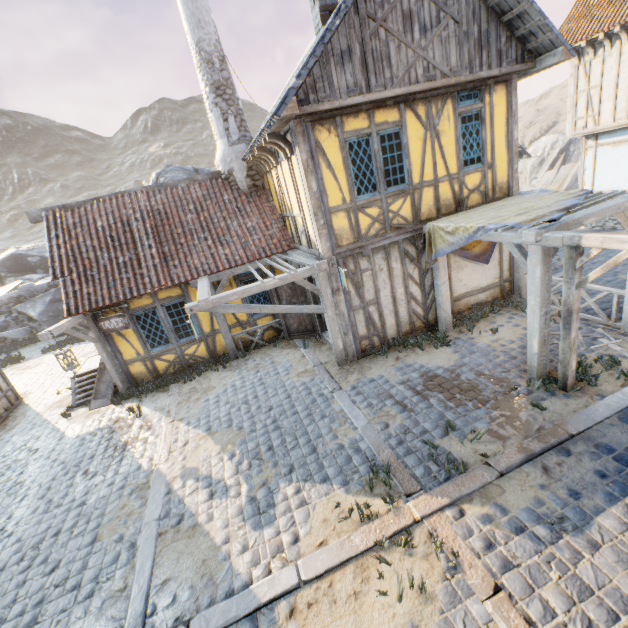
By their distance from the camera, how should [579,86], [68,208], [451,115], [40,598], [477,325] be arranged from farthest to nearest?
[579,86]
[68,208]
[477,325]
[451,115]
[40,598]

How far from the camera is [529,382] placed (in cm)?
625

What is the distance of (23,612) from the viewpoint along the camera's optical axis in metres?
4.64

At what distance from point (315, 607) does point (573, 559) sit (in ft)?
10.0

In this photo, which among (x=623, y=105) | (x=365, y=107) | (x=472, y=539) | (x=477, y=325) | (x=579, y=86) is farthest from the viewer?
(x=579, y=86)

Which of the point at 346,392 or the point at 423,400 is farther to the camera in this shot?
the point at 346,392

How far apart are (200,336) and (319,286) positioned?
4718 millimetres

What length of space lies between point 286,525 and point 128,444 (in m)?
4.93

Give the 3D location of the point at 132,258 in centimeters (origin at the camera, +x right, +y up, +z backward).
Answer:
(-543, 166, -958)

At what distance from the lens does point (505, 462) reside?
16.1 feet

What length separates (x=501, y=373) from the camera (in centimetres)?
688

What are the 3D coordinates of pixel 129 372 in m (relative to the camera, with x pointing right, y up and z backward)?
(-5.69, -1.80, -9.90)

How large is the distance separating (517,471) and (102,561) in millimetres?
6582

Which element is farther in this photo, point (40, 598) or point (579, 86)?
point (579, 86)

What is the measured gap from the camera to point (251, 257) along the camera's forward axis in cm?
971

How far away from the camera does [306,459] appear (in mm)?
5982

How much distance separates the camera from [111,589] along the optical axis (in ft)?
15.2

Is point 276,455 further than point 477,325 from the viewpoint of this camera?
No

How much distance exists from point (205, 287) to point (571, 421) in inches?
308

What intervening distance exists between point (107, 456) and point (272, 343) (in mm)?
5430

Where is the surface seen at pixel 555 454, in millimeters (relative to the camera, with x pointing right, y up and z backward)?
(3706, -2155, -4906)

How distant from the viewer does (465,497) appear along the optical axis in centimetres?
463

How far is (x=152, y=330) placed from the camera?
9.80 m
